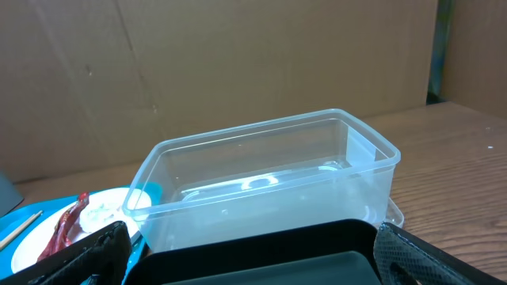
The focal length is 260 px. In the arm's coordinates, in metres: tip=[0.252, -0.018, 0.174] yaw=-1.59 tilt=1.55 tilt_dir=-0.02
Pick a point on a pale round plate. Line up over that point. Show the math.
Pale round plate: at (30, 248)
Going straight down, the gripper lands: below the picture
Offset right in the picture ~ -0.355 m
Offset up in the picture ~ 0.193 m
Picture right, in the arm's axes = (cos(yaw), sin(yaw)) = (cos(-1.59), sin(-1.59)) = (-0.019, -1.000)
Picture up, in the arm's axes = (-sin(yaw), cos(yaw)) = (1.000, -0.019)
Move = offset right * picture right + offset up * picture up = -0.355 * (-0.019, -1.000) + 0.193 * (1.000, -0.019) = (0.200, 0.351) m
Goal = tip + move = (0.252, -0.018) + (0.200, 0.351) = (0.452, 0.333) m
Length of the move = sqrt(0.200**2 + 0.351**2) = 0.404 m
Lined up already (within 0.02 m)? 0.404 >= 0.02, so no
